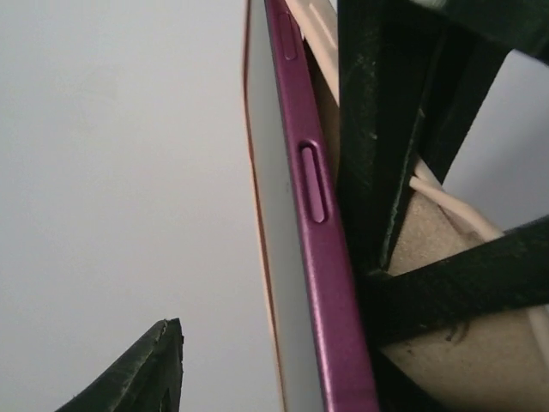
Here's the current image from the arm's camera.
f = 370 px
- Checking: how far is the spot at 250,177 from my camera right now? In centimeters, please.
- The camera is 37.3 cm from the spot at 250,177.
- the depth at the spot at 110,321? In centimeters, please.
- The depth is 43.5 cm.
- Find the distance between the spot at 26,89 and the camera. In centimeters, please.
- The depth is 42.4 cm.
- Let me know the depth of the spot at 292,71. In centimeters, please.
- Looks like 8.4 cm.
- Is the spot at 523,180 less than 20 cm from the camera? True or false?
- false
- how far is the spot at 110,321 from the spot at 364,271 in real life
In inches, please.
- About 17.3 in.
